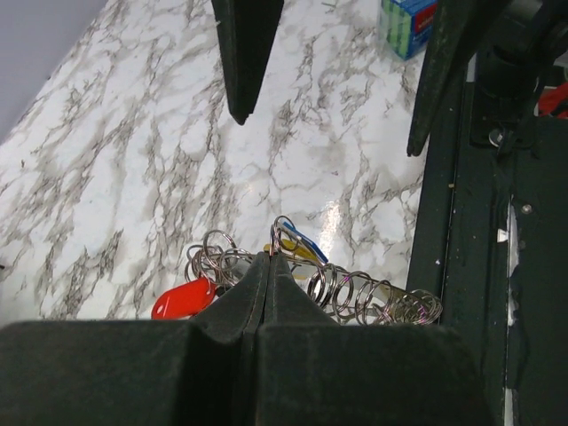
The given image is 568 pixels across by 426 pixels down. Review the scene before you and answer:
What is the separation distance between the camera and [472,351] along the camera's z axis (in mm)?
339

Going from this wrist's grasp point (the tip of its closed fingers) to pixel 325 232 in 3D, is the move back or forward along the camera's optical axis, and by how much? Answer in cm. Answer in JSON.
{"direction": "forward", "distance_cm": 27.3}

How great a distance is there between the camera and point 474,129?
17.48 inches

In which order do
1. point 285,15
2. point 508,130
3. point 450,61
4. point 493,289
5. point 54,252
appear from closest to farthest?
point 450,61
point 493,289
point 508,130
point 54,252
point 285,15

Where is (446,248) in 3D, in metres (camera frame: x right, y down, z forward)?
(0.181, 0.036, 0.391)

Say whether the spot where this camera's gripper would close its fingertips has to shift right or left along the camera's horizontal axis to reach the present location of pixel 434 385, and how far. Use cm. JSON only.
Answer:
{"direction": "right", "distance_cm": 1.9}

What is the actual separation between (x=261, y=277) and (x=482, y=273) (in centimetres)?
34.0

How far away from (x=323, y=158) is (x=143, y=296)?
0.958 ft

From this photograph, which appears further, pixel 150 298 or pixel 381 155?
pixel 381 155

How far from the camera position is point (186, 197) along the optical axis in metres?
0.484

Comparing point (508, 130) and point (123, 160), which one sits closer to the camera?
point (508, 130)

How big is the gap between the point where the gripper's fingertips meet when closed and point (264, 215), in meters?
0.301

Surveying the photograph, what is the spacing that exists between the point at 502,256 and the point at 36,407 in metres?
0.429

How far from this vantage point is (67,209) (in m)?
0.514

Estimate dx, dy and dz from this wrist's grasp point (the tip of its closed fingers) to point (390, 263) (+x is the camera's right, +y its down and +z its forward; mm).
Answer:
(124, 33, 243)

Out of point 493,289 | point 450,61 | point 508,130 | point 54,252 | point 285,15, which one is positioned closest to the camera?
point 450,61

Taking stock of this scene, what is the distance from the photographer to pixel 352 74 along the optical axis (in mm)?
531

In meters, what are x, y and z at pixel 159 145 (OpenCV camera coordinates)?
(-0.197, -0.112, 0.538)

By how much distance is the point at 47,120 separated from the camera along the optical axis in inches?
24.24

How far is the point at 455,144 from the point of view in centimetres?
44.9

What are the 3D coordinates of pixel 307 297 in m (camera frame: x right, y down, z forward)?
(0.006, 0.022, 0.096)

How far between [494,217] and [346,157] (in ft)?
0.626

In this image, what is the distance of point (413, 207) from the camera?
41.7 cm

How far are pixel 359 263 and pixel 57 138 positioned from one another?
0.548 meters

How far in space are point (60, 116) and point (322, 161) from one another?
485mm

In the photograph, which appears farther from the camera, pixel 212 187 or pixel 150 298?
pixel 212 187

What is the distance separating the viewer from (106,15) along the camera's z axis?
2.414 ft
